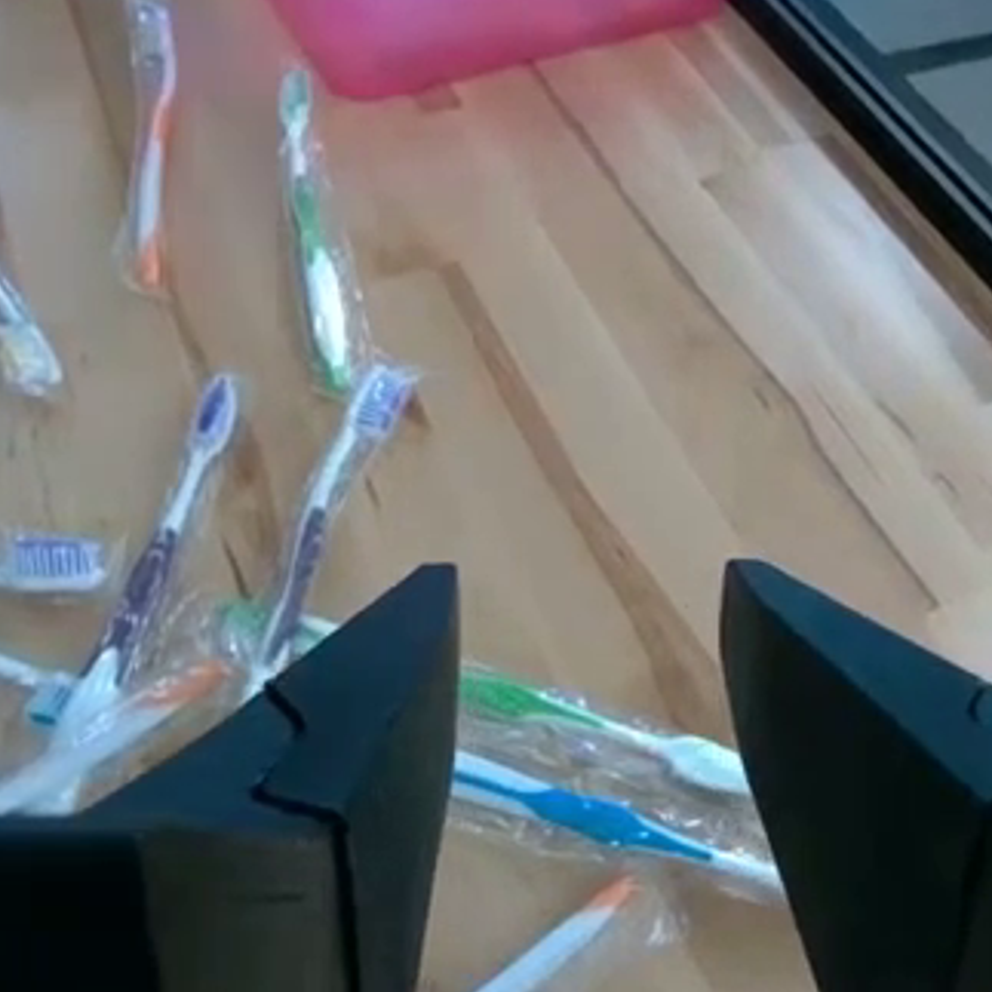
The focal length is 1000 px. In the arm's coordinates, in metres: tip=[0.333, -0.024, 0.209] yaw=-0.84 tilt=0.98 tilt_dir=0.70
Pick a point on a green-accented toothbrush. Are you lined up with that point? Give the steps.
Green-accented toothbrush: at (499, 695)
Spot straight below the gripper: (519, 948)
Error right in the picture ≈ -0.007 m
Error up in the picture ≈ 0.073 m
Picture right, in the arm's axes = (cos(yaw), sin(yaw)) = (cos(-0.84), sin(-0.84)) = (0.667, -0.745)
Picture up, in the arm's axes = (-sin(yaw), cos(yaw)) = (0.745, 0.667)
Move = error right × picture right + error up × picture up = -0.007 × (0.667, -0.745) + 0.073 × (0.745, 0.667) = (0.050, 0.054) m
Target = tip + move = (0.333, -0.024) + (0.050, 0.054) = (0.383, 0.030) m
Length of the move = √(0.050² + 0.054²) = 0.074 m
Lined up (within 0.02 m)? 0.074 ≥ 0.02, so no
